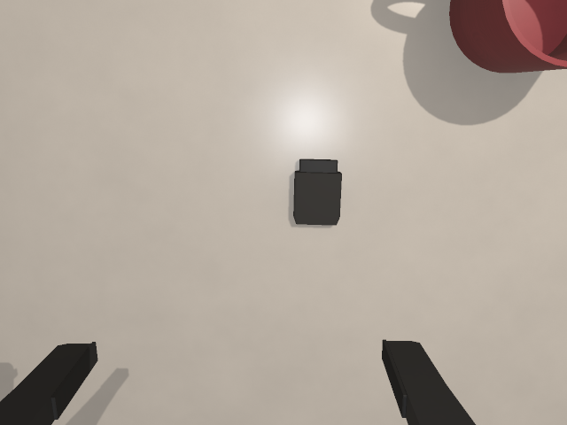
Along the camera's viewing axis, the plug at (x=317, y=192) is 0.37 m out.
The surface at (x=458, y=16) and the surface at (x=401, y=203) differ in depth, and the closer of them is the surface at (x=458, y=16).
The 3D distance between the surface at (x=28, y=16) and the plug at (x=317, y=192) comes to 0.24 m.
Of the surface at (x=73, y=22) and the surface at (x=164, y=392), the one farther from the camera is the surface at (x=164, y=392).
Going straight from the surface at (x=401, y=203) to the surface at (x=198, y=206) covers 0.16 m.
